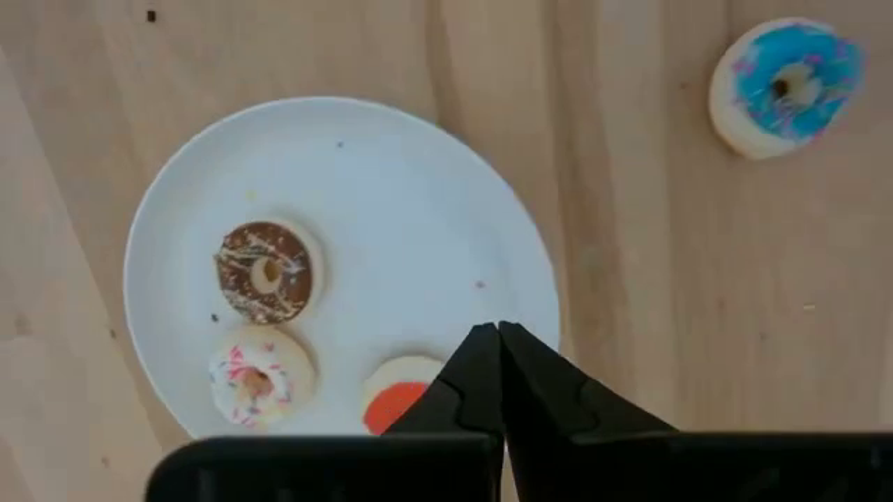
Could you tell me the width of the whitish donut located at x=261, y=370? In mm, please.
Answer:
47 mm.
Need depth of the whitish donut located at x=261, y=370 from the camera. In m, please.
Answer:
0.209 m.
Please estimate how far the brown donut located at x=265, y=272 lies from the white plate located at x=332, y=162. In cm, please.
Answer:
5.6 cm.
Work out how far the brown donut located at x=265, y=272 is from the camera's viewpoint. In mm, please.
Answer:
196 mm.
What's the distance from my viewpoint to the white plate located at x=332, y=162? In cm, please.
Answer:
19.8 cm.
